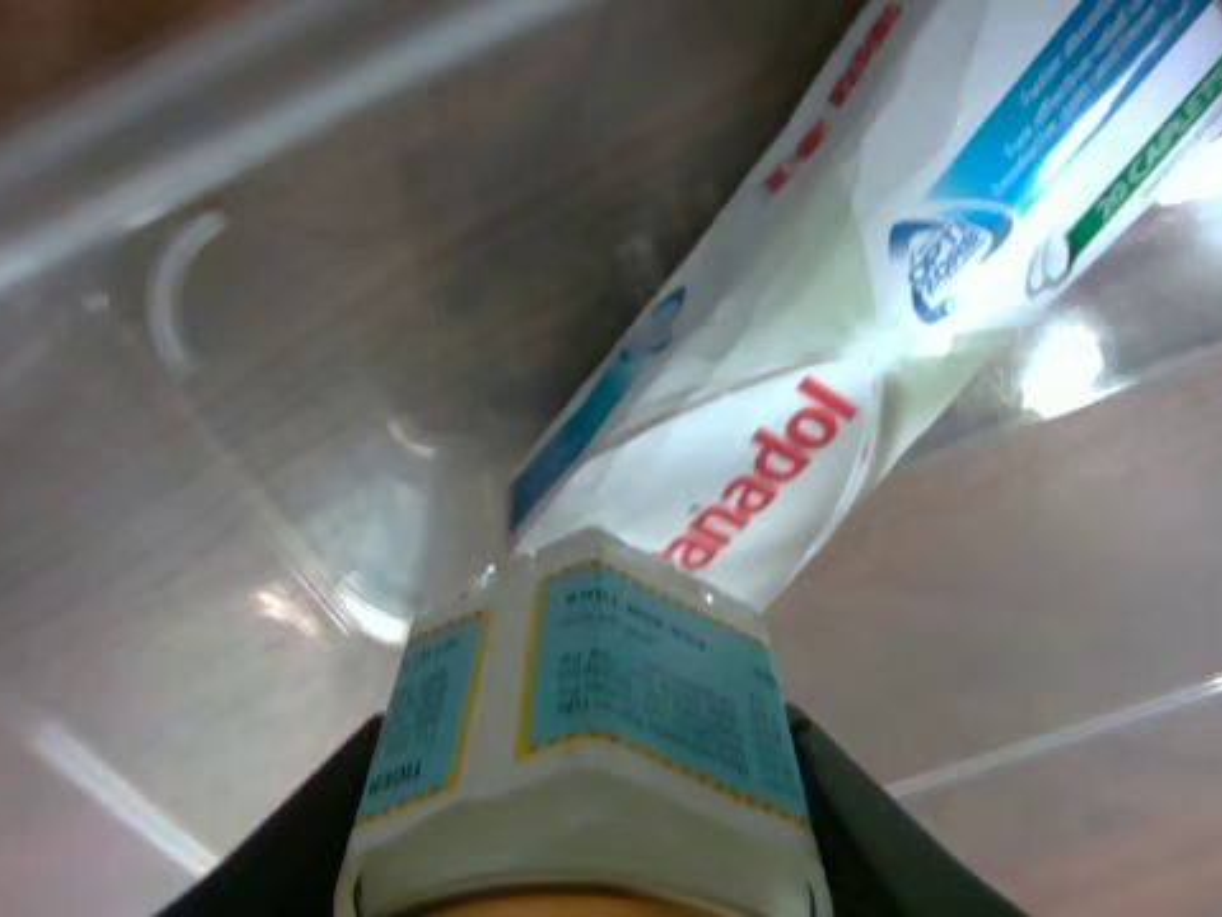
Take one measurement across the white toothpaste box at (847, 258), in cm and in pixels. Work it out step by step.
Physical size: about 4.6 cm
Edges: (755, 169), (969, 376)
Apparent size = sqrt((969 - 755)^2 + (376 - 169)^2) = 298 px
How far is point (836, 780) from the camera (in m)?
0.074
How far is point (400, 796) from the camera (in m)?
0.070
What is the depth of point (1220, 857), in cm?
27.8
